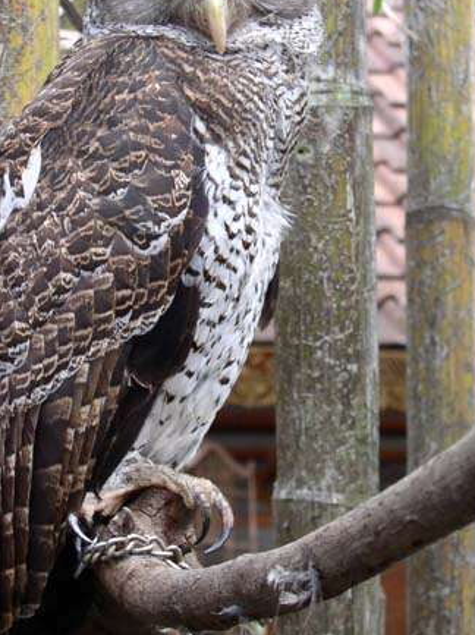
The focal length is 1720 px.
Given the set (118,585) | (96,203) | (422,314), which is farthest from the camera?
(422,314)

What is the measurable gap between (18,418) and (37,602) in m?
0.25

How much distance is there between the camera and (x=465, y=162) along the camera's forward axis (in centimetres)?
318

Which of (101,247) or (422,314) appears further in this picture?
(422,314)

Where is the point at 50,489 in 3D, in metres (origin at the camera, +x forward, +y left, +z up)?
(2.29, 0.25, -0.23)

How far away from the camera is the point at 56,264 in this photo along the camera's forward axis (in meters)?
2.38

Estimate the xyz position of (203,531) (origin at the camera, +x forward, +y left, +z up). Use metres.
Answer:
(2.54, 0.05, -0.31)

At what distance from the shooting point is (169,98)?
2491 millimetres

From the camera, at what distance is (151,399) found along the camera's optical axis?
247cm

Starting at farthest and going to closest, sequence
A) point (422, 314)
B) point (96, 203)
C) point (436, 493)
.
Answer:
point (422, 314) > point (96, 203) > point (436, 493)

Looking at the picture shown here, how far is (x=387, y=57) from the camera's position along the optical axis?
241 inches

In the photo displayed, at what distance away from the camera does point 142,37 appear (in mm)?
2676

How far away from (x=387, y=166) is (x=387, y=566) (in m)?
4.19

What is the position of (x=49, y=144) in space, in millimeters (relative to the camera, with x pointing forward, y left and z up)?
(2460, 270, 248)

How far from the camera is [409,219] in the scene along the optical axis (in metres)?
3.19

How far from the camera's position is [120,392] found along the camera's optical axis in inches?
94.2

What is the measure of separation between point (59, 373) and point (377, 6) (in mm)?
1459

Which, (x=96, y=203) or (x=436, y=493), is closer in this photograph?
(x=436, y=493)

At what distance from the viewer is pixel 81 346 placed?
7.78 feet

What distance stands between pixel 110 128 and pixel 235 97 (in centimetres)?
24

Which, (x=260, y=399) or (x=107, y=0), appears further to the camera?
(x=260, y=399)

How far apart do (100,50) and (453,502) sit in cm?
143

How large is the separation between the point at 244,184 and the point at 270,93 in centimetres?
20
